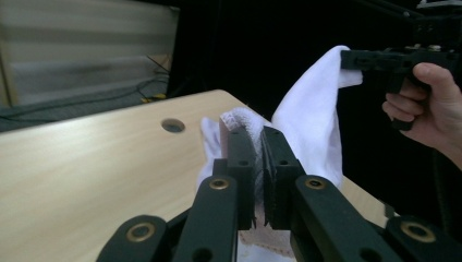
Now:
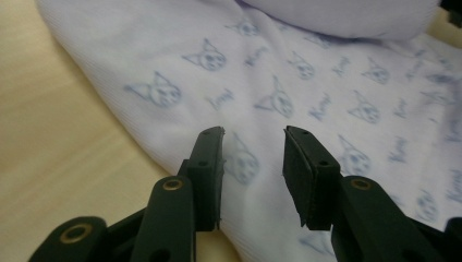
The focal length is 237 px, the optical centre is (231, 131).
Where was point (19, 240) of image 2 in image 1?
out of view
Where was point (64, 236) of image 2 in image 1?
on the gripper
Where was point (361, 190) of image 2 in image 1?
on the gripper
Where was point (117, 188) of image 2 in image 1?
out of view
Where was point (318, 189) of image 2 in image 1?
on the gripper
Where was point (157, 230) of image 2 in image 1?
on the gripper
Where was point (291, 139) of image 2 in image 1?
on the gripper
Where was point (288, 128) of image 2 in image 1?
on the gripper
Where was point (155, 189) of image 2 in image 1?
on the gripper
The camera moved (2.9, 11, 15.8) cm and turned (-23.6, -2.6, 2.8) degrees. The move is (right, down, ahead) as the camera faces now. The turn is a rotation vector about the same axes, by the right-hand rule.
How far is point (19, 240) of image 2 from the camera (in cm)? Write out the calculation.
Same point in image 1: out of view, so can't triangulate
Estimated depth ≈ 9.3 cm
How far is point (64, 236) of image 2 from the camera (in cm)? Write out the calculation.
Same point in image 1: it moves with the camera, so can't triangulate
Estimated depth ≈ 5.5 cm
